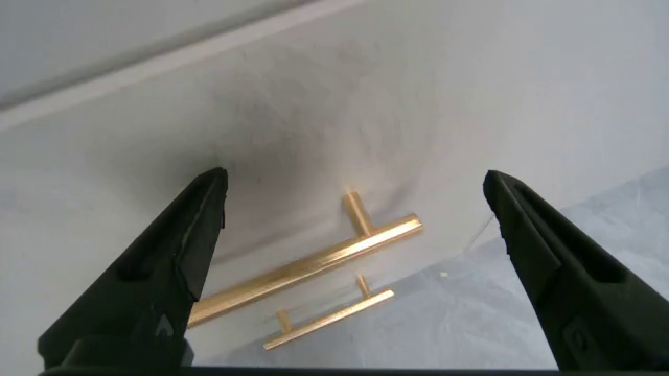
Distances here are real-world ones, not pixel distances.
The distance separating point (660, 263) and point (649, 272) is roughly 2.8 centimeters.
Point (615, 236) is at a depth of 58.8 centimeters.
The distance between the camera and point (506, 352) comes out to 53.4 centimeters.
